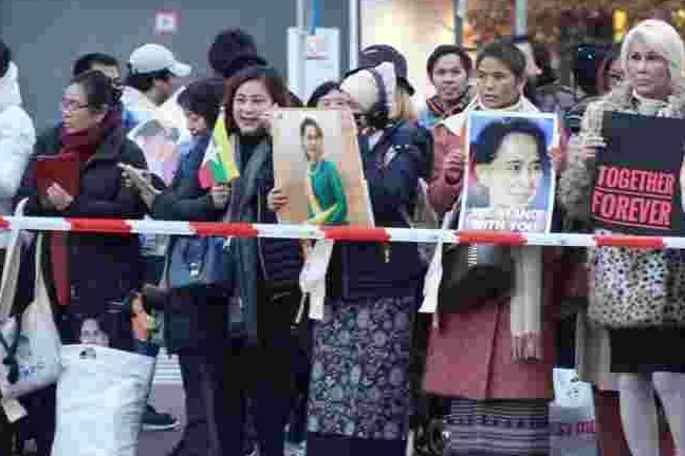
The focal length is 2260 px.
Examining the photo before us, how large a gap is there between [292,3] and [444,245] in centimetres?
2973

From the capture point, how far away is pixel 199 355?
10018 millimetres

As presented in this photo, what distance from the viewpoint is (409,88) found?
1091 centimetres

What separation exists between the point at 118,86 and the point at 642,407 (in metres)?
3.45

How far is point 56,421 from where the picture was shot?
1029cm

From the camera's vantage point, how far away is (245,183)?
32.3 ft

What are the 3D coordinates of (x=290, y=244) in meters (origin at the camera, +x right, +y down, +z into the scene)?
(-0.22, 0.07, 9.69)

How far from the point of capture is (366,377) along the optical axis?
31.4 ft

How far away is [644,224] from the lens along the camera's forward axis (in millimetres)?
9124

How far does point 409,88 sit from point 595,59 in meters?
0.98

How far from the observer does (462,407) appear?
952cm

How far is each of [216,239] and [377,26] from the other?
2814 cm

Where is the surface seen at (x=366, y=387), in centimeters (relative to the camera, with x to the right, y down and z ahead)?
(10, 68, 958)

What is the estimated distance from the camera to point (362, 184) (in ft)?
31.1

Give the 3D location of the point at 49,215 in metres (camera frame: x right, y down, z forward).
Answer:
(-1.33, -0.06, 10.29)

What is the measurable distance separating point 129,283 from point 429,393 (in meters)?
1.48

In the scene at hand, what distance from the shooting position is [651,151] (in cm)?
910

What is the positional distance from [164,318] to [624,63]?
2354 millimetres
